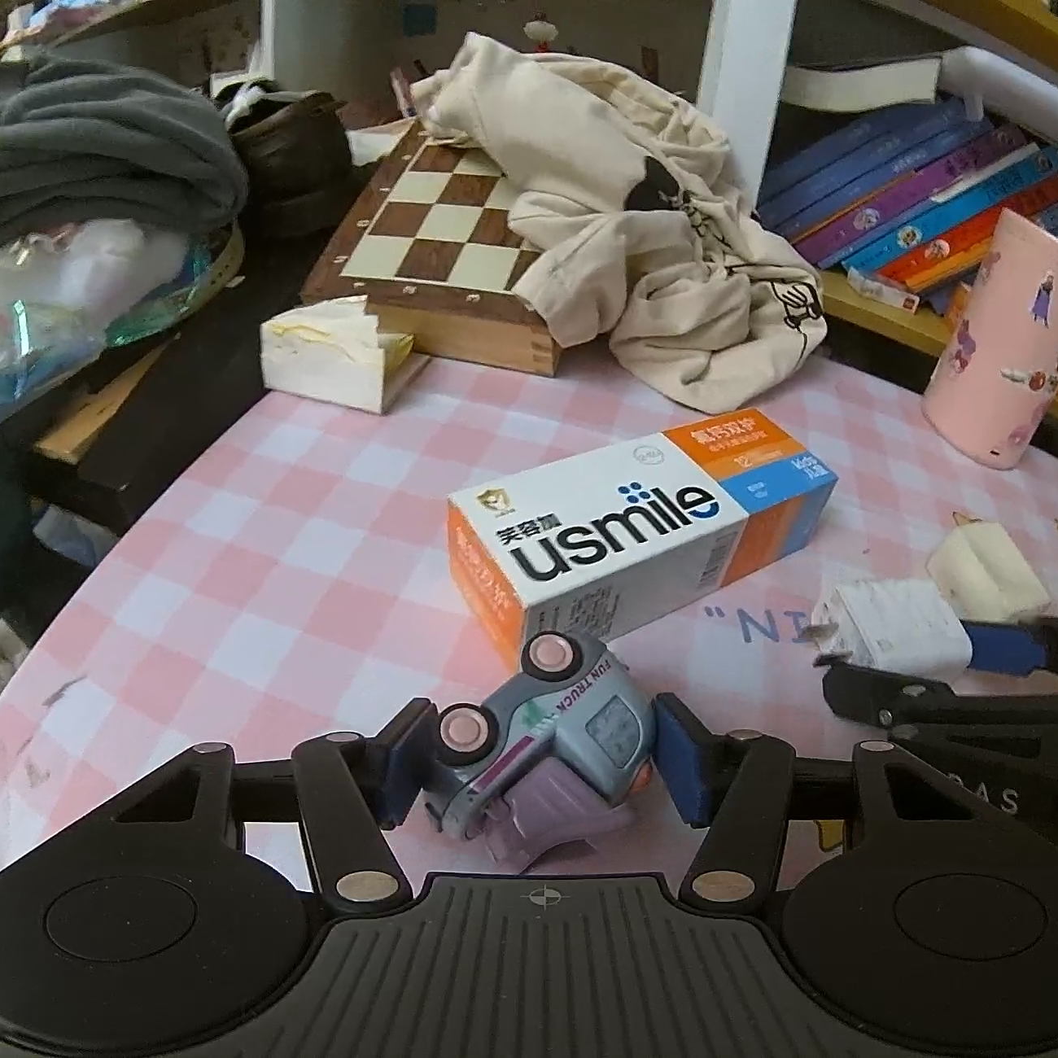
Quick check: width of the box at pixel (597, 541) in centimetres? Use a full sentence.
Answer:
To grasp the box at pixel (597, 541), the gripper must open about 6.4 cm.
